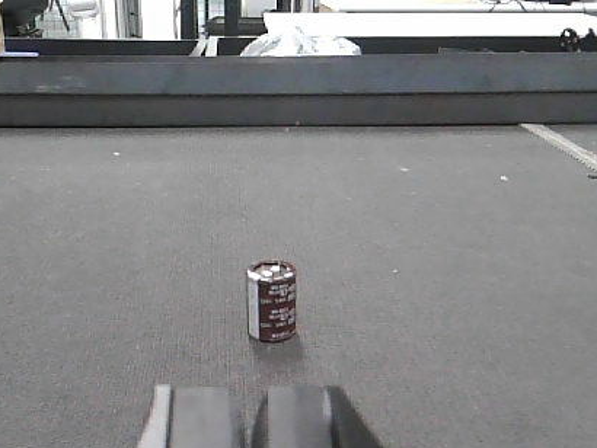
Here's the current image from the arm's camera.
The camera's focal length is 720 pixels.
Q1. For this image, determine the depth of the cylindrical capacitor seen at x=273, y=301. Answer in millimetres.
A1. The cylindrical capacitor seen at x=273, y=301 sits about 418 millimeters away.

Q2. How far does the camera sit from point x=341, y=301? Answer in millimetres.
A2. That's 483 millimeters.

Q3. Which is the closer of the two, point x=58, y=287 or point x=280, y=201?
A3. Should be point x=58, y=287.

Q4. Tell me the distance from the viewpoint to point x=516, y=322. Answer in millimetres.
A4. Around 466 millimeters.

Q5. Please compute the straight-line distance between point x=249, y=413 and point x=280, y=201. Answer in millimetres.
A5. Around 284 millimeters, point to point.

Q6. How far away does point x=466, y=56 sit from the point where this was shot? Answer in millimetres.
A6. Approximately 914 millimeters.

